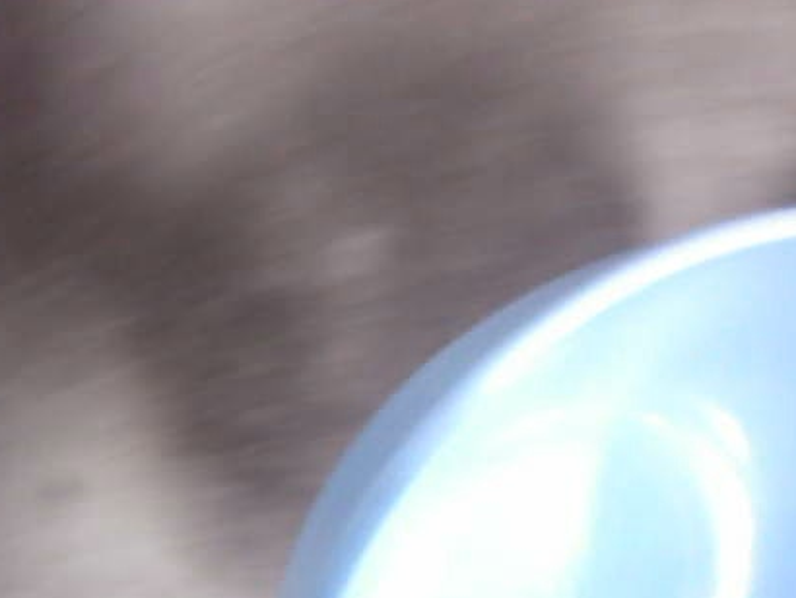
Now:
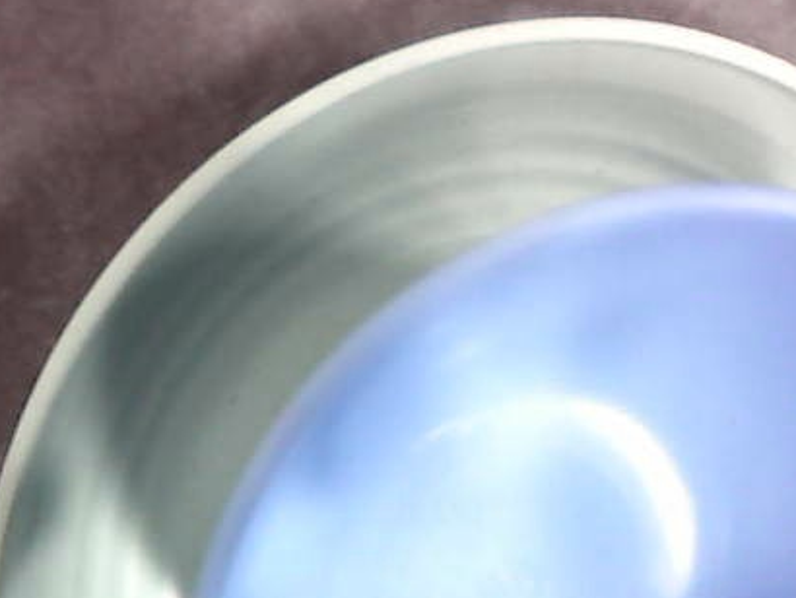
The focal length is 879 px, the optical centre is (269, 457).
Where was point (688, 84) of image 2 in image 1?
out of view
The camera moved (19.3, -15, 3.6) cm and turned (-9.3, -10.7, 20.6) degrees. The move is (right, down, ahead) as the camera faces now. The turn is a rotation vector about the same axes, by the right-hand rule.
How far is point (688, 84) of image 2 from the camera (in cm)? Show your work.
Same point in image 1: out of view, so can't triangulate
Estimated depth ≈ 14.7 cm
